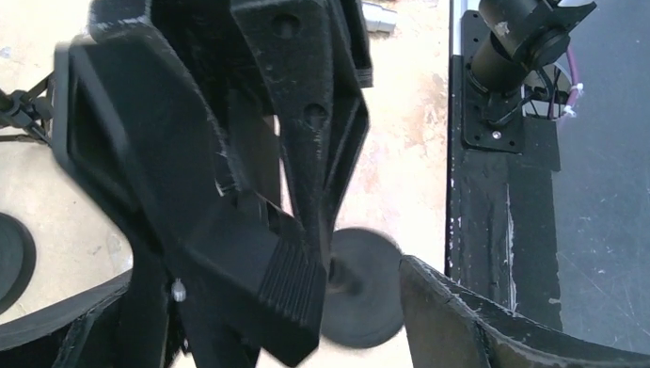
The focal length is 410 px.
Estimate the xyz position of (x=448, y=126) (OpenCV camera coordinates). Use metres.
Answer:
(0.144, -0.067, 0.480)

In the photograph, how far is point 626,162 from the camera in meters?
0.47

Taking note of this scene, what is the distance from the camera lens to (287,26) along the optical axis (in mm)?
102

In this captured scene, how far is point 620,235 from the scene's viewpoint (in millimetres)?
438

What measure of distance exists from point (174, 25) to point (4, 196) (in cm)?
40.6

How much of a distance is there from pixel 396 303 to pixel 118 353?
0.33 metres

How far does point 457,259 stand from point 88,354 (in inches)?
14.99

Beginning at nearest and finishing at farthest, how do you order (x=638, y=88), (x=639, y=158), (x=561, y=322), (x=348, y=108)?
1. (x=348, y=108)
2. (x=561, y=322)
3. (x=639, y=158)
4. (x=638, y=88)

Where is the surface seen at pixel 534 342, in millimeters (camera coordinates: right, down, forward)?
(38, 29, 73)

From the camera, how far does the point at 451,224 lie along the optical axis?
42.8 cm

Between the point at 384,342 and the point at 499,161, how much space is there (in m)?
0.24

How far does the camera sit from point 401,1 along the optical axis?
547 mm

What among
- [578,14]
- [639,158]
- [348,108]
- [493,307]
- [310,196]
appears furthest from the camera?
[639,158]

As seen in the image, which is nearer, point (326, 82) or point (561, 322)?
point (326, 82)

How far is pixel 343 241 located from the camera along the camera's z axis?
40.8cm

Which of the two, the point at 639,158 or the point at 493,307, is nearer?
the point at 493,307

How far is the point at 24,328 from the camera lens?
77mm

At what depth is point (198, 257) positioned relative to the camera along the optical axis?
3.56 inches

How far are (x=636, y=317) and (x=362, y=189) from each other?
30.0 centimetres

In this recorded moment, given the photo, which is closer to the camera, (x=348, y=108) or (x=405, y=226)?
(x=348, y=108)

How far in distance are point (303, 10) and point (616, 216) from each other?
1.579 feet

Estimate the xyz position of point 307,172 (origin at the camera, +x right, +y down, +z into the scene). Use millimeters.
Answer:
(-6, -4, 137)

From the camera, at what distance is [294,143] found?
129mm
